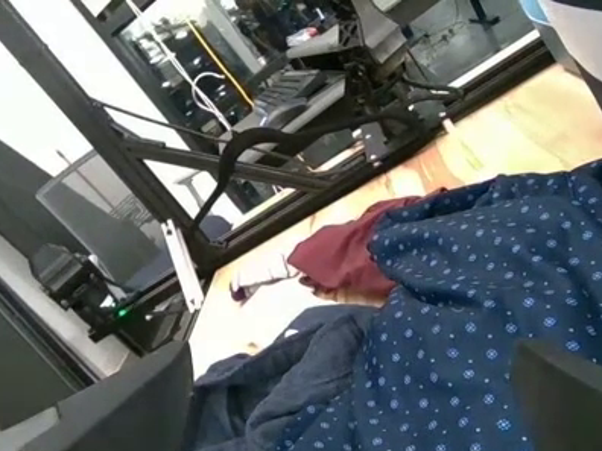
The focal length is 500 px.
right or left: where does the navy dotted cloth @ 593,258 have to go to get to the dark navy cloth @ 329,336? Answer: left
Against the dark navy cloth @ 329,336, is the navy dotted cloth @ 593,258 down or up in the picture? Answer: up
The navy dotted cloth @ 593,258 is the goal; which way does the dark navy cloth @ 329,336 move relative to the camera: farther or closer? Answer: closer
